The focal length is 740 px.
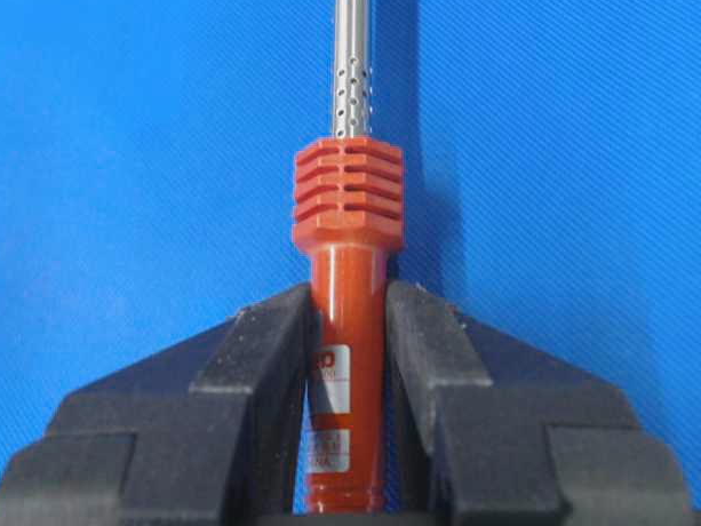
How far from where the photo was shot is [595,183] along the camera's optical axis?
0.156 meters

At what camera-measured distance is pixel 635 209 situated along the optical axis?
0.498 ft

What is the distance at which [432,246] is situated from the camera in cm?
16.0

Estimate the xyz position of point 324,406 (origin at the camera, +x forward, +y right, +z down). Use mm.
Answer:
(144, -5, 28)

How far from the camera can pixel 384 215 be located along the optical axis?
154mm

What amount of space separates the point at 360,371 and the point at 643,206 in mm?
66

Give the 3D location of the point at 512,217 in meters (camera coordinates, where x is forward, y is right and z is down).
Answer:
(0.158, 0.034, -0.010)

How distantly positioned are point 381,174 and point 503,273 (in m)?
0.033

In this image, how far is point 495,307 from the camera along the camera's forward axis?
153 millimetres

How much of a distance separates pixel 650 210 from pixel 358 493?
0.081m

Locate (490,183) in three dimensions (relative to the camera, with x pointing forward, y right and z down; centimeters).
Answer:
(16.2, 3.0, -1.7)

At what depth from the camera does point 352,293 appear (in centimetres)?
14.8

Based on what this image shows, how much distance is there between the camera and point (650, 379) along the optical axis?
14.1 cm

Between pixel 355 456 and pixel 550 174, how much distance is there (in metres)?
0.072

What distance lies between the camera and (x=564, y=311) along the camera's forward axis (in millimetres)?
149

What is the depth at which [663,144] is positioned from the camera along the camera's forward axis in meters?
0.155

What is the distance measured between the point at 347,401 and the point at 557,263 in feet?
0.169

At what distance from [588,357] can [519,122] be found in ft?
0.177
